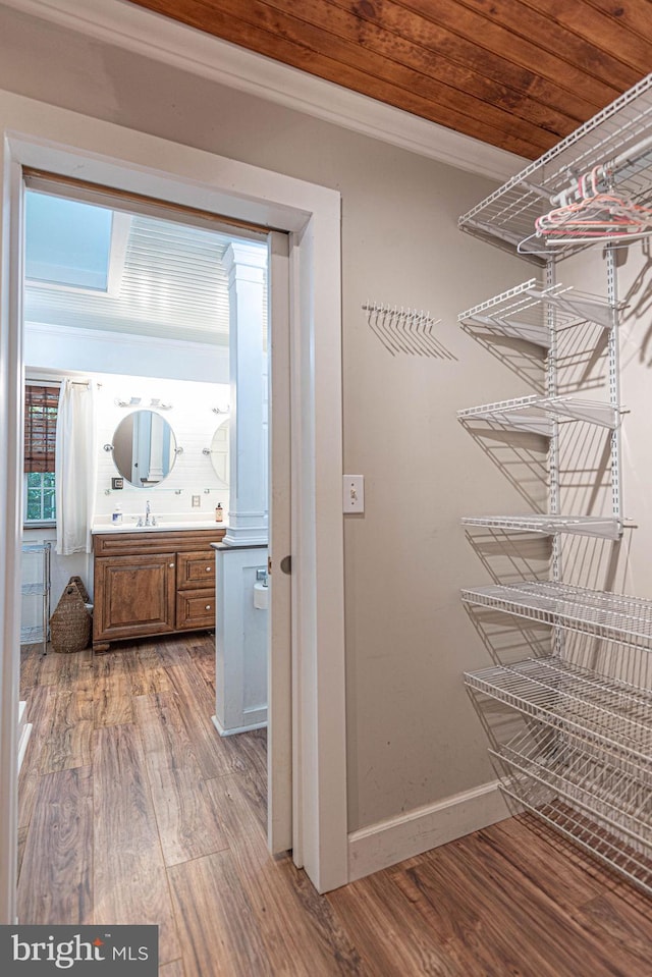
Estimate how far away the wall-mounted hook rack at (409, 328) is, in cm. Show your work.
Opposite edges: (362, 305), (457, 360)
Physical span ≈ 37.3 cm
Apparent span = √((457 - 362)² + (360 - 305)²) = 110 px
Focal length ≈ 490 px
Distance = focal length × physical span / apparent span = 490 × 37.3 / 110 = 166.2 cm
